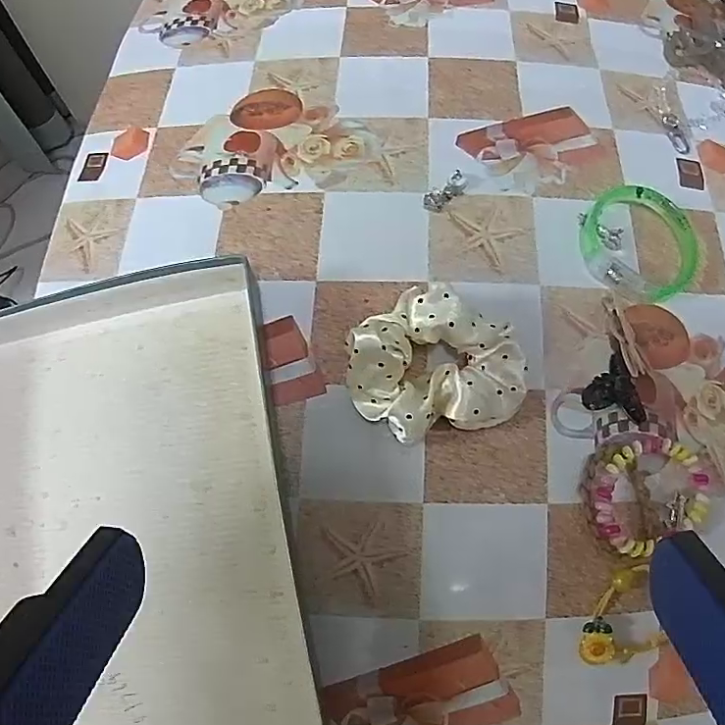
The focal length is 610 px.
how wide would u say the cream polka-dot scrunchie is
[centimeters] About 9.5 cm.
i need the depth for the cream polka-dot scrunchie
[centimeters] About 31.0 cm.
